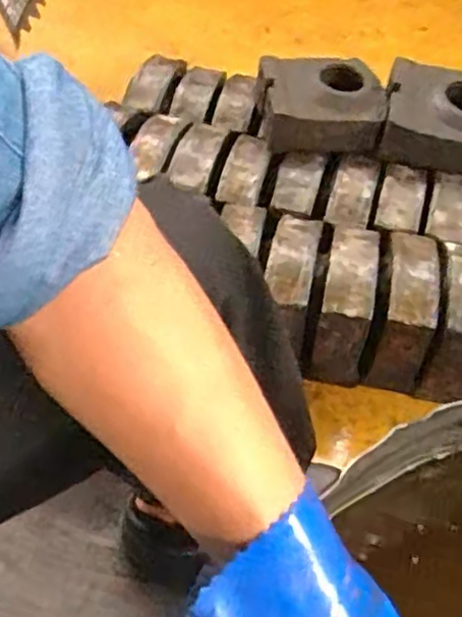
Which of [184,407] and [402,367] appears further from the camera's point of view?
[402,367]

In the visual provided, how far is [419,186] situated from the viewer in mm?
1001

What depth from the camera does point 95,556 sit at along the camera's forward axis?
0.816m

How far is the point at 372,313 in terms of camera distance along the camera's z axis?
85.3 centimetres

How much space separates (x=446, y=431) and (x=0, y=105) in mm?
409

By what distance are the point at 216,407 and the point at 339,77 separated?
848 mm

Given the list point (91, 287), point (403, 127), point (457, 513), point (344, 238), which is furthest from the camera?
point (403, 127)

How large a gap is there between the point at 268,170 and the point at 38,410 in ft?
2.260

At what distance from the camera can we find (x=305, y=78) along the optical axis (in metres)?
1.047

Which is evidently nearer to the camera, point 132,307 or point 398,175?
point 132,307

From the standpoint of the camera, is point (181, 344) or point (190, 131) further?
point (190, 131)

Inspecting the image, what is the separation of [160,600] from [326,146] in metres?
0.667

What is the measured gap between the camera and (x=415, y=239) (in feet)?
3.078

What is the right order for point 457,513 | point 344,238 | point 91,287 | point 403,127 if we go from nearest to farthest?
1. point 91,287
2. point 457,513
3. point 344,238
4. point 403,127

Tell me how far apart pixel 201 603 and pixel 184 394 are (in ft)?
0.293

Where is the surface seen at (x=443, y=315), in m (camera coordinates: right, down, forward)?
(0.273, 0.007, 0.877)

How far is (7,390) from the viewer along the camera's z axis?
16.00 inches

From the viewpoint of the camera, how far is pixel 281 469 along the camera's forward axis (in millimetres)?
331

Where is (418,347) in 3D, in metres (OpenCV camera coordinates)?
(0.247, 0.050, 0.900)

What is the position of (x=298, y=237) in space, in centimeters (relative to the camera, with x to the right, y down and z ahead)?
(9.4, -9.9, 94.0)

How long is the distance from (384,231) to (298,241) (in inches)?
5.50

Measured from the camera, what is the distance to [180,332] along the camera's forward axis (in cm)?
31.9

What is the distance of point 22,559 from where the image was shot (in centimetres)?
81.7
